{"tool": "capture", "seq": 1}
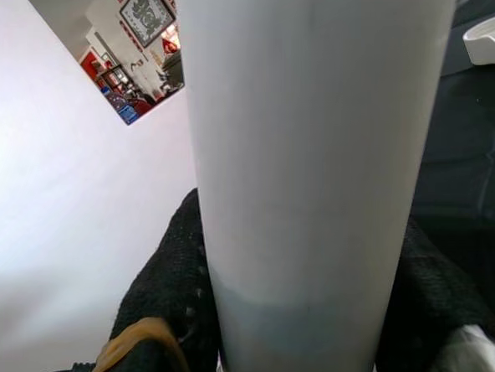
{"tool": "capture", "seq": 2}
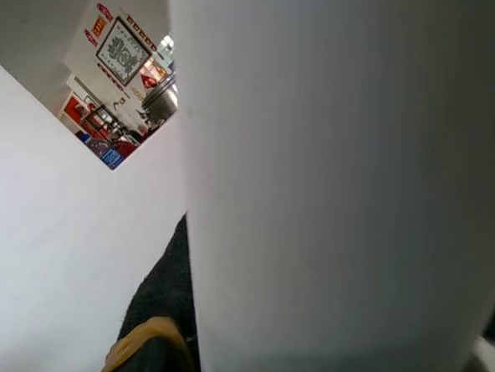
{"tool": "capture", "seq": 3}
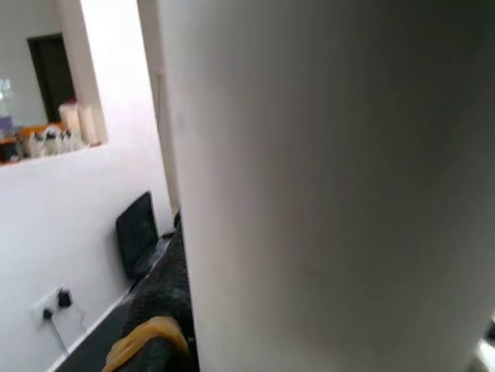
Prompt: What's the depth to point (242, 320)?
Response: 64 millimeters

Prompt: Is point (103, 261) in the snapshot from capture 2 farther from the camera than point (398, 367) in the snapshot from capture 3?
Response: yes

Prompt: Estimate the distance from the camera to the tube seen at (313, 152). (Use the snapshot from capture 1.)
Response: 51 millimeters

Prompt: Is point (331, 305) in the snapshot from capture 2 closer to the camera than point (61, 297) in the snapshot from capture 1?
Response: yes

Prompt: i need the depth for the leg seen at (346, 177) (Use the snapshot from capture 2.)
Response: 52 millimeters

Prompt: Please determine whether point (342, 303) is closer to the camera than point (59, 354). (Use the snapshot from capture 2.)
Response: yes

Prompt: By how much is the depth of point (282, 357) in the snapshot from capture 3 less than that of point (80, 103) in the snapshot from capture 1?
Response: 759 millimeters

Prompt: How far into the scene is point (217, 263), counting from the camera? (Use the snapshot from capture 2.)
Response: 65 millimeters

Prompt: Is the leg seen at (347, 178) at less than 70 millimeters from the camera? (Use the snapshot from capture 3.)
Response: yes

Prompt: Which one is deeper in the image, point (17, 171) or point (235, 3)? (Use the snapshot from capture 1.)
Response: point (17, 171)

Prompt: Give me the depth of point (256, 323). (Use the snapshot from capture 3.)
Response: 63 millimeters

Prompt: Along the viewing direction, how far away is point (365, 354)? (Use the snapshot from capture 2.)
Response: 66 millimeters

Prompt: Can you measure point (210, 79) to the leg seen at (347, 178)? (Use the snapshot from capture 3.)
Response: 26 millimeters

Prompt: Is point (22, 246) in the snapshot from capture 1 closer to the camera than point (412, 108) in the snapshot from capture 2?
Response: no

